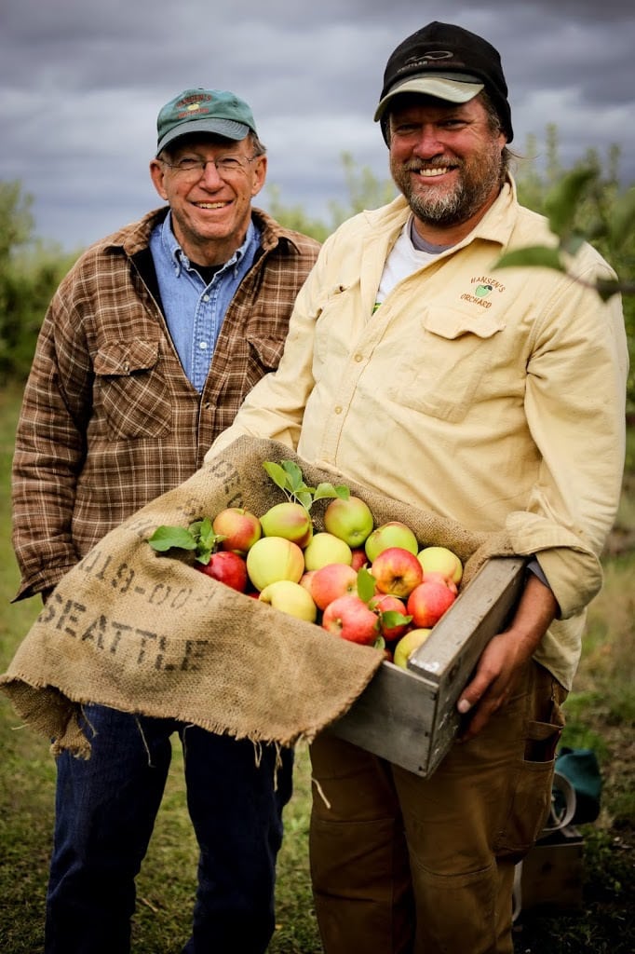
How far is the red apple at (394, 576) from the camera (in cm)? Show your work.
Endpoints: (371, 573), (423, 573)
Real size ~ 13.3 cm
Apparent size = 423 - 371 = 52 px
Focal length ~ 860 px
Depth = focal length * real size / apparent size = 860 * 13.3 / 52 = 220.0 cm
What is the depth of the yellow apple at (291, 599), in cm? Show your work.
Endpoints: (260, 591), (317, 614)
Real size ~ 15.4 cm
Apparent size = sqrt((317 - 260)**2 + (614 - 591)**2) = 61 px
Depth = focal length * real size / apparent size = 860 * 15.4 / 61 = 217.1 cm
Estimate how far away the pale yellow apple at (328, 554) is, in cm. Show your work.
Endpoints: (304, 553), (352, 553)
Real size ~ 13.2 cm
Apparent size = 352 - 304 = 48 px
Depth = focal length * real size / apparent size = 860 * 13.2 / 48 = 236.5 cm
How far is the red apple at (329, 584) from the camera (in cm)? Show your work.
Endpoints: (312, 598), (355, 570)
Real size ~ 13.1 cm
Apparent size = sqrt((355 - 312)**2 + (598 - 570)**2) = 51 px
Depth = focal length * real size / apparent size = 860 * 13.1 / 51 = 220.9 cm
